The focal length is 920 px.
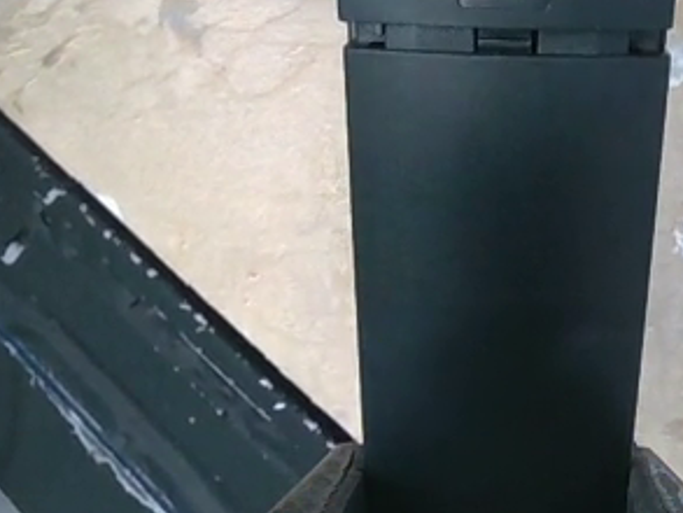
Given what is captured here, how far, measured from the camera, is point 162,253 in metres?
0.32

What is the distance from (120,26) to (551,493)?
0.26 m

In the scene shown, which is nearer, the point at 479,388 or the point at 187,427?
the point at 479,388

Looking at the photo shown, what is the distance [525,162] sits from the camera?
0.385ft

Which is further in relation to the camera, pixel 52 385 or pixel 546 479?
pixel 52 385

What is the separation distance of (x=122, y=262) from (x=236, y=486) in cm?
8.6

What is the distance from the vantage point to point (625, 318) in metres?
0.12

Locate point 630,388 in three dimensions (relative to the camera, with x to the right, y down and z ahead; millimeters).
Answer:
(40, 18, 122)

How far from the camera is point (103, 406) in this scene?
0.33 meters

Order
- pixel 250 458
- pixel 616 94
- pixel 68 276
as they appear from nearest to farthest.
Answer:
pixel 616 94 < pixel 250 458 < pixel 68 276

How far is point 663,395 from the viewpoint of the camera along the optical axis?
22.4 cm

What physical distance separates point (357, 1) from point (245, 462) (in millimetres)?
208

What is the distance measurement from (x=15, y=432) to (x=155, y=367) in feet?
0.23

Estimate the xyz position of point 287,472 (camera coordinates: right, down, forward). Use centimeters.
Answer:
(-1.6, 6.7, 28.8)

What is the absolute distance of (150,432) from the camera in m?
0.32

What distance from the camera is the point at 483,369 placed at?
0.408 feet

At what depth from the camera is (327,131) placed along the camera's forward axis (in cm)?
28.5

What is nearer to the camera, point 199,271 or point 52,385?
point 199,271

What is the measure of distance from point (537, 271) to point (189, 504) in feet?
0.71

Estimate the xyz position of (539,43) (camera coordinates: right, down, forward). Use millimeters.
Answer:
(25, -26, 115)

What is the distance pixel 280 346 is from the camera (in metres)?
0.29

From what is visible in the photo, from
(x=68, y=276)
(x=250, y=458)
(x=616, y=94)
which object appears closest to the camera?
(x=616, y=94)

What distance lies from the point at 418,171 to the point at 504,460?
42 millimetres
